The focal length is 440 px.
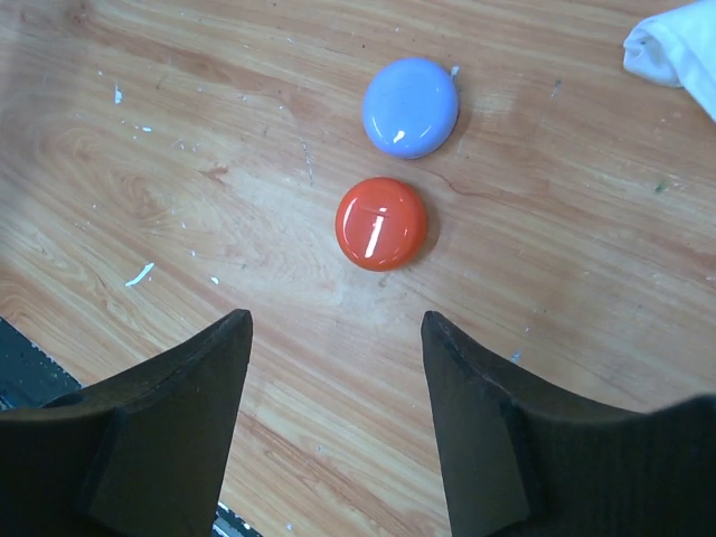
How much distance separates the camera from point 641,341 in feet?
0.634

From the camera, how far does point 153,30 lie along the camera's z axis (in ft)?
1.016

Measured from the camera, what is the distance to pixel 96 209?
33.8 centimetres

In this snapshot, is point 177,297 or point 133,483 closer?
point 133,483

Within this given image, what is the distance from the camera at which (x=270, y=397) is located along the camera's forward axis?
27.5cm

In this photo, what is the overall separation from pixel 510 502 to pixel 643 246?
166 millimetres

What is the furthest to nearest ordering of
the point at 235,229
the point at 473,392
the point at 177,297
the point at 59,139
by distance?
the point at 59,139 > the point at 177,297 > the point at 235,229 > the point at 473,392

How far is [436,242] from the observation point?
23.0cm

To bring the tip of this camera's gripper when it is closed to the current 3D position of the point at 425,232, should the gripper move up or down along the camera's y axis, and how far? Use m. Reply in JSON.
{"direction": "up", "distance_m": 0.037}

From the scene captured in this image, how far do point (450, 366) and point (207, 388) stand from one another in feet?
0.200

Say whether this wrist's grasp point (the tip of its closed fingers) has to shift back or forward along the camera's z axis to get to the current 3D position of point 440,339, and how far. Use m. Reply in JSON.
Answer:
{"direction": "back", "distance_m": 0.025}

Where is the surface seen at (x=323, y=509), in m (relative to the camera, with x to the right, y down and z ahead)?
(-0.019, 0.147, 0.261)

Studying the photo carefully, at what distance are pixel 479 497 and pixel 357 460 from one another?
17.9cm

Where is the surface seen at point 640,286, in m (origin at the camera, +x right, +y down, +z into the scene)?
(0.128, 0.009, 0.193)

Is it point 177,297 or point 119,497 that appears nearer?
point 119,497

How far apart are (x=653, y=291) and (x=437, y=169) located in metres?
0.115

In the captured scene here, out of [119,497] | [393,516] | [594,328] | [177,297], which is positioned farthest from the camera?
[177,297]

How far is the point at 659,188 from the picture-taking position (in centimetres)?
18.9

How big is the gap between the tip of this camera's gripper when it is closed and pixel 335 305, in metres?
0.107

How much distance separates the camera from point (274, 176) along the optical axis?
0.887 feet

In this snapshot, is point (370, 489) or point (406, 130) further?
point (370, 489)

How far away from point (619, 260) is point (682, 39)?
0.091 m

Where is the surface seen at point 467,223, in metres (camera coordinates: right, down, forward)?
(0.058, -0.022, 0.223)

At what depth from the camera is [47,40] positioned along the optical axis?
0.359 metres

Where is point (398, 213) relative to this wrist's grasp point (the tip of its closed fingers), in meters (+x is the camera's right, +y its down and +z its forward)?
(0.028, -0.046, 0.069)

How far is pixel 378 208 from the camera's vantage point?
222 mm

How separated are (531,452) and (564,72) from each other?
0.651ft
